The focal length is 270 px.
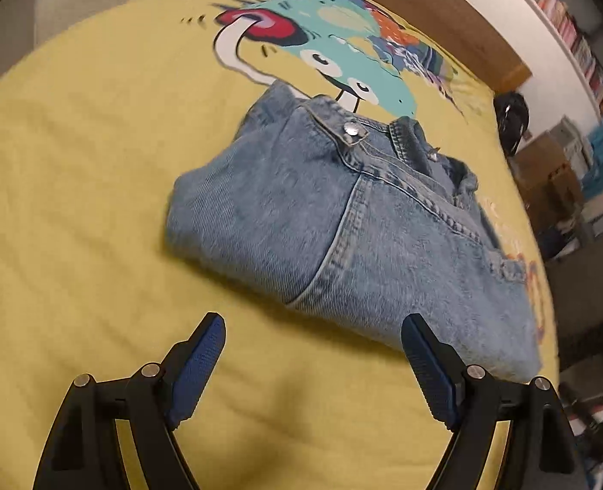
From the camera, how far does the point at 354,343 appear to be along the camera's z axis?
7.89 inches

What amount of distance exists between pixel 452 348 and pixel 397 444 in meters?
0.172

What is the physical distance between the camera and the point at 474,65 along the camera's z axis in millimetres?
1048

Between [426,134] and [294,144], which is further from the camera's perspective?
[426,134]

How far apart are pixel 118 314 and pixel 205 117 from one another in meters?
0.192

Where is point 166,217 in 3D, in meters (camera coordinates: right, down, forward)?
(-0.098, -0.020, 0.175)

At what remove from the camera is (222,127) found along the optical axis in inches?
9.07

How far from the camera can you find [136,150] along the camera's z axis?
18.2 cm

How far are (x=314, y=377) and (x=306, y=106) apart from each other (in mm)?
256

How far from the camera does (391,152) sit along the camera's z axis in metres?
0.331

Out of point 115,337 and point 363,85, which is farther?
point 363,85

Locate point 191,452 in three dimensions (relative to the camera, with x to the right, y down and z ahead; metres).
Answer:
(-0.071, 0.130, 0.119)

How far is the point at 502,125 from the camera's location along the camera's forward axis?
1112 mm

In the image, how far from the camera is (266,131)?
229 mm

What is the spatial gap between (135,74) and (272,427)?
367 millimetres

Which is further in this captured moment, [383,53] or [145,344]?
[383,53]

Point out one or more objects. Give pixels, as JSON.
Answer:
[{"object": "folded blue denim jacket", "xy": [344, 230]}, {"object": "yellow printed bedspread", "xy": [77, 196]}]

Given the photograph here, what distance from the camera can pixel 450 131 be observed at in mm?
565
